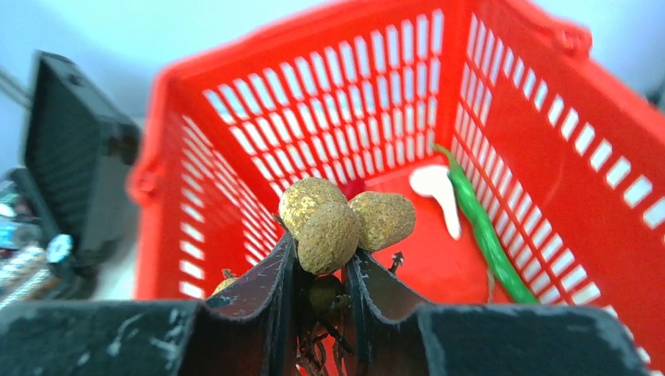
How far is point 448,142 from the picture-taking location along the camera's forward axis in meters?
0.442

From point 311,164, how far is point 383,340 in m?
0.379

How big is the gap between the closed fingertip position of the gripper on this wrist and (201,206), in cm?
16.8

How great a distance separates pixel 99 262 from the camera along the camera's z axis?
45.8 cm

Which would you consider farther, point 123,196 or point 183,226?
point 123,196

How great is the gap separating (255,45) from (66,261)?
39.9 cm

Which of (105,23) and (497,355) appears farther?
(105,23)

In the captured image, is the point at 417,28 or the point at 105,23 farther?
the point at 105,23

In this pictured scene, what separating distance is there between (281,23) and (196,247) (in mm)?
212

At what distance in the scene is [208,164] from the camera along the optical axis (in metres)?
0.319

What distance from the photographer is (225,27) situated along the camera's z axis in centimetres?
53.3

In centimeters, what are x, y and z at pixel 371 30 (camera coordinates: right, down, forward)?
(3.8, -15.6, 32.9)

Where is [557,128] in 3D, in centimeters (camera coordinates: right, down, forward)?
(16.4, -4.5, 24.4)

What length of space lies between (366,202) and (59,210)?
1.972 feet

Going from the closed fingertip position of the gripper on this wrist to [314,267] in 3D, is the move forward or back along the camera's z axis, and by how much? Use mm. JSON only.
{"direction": "back", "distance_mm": 50}

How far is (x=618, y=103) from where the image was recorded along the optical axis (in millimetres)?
192

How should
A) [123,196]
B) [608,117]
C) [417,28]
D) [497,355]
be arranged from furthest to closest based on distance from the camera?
[123,196] → [417,28] → [608,117] → [497,355]

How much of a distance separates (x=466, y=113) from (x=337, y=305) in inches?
13.26

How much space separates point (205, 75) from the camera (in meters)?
0.315

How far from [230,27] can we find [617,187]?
534 millimetres

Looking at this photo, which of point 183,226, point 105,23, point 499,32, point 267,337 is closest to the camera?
point 267,337

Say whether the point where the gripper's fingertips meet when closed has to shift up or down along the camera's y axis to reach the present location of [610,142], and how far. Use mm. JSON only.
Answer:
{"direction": "up", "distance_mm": 49}

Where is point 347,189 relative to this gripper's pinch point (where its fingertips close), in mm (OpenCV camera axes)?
(24, -22, 315)

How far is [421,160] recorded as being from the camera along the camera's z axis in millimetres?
471

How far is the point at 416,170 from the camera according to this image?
457 millimetres

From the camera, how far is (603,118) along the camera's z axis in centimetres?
20.3

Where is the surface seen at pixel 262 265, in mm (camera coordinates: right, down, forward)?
(-21, 22, 102)
